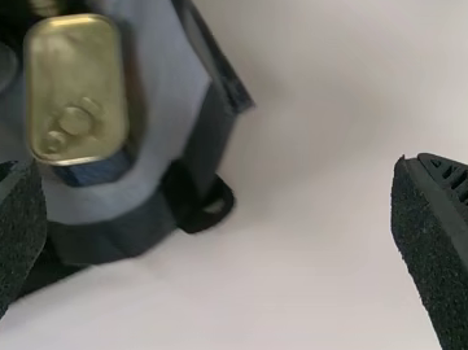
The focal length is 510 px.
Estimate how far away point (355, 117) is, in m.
0.356
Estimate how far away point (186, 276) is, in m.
0.301
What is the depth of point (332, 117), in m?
0.355
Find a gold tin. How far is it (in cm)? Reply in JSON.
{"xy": [77, 103], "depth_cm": 29.0}
